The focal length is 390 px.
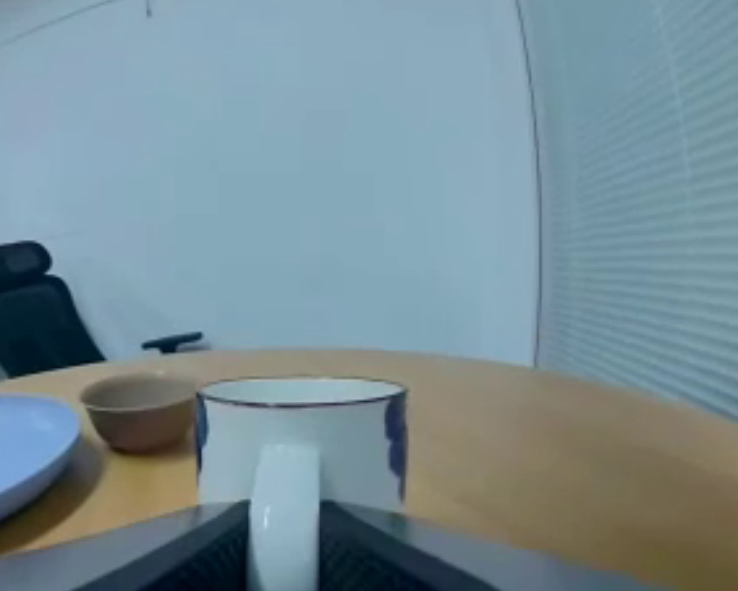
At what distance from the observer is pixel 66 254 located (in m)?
1.35

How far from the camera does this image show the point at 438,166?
4.403 feet

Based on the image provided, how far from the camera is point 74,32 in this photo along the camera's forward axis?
1.30 m

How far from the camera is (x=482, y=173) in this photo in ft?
4.40

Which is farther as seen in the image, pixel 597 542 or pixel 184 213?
pixel 184 213

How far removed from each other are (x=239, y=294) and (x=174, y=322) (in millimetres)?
289

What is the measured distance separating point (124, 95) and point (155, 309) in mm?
904

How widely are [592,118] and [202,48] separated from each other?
1.36 metres

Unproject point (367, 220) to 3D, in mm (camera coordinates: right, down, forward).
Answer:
(-1, -255, 1351)

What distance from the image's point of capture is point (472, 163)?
1.34m

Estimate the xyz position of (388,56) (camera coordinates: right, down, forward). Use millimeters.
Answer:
(95, -858, 1322)

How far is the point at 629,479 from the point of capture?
270mm

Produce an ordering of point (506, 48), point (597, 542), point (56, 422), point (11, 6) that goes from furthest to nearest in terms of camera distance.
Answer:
point (11, 6) → point (506, 48) → point (56, 422) → point (597, 542)

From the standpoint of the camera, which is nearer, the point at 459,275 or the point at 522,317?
the point at 522,317

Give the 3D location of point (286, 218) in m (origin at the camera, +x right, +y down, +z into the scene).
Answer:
(-0.283, -0.272, 1.350)

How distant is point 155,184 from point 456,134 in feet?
3.67

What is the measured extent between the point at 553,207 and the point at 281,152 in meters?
0.90

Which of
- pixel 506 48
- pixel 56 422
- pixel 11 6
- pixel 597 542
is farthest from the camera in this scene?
pixel 11 6

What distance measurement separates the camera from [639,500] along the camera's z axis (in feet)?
0.79

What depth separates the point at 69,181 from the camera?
133.3 centimetres

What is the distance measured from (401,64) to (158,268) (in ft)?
3.85

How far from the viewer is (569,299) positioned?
0.95 metres
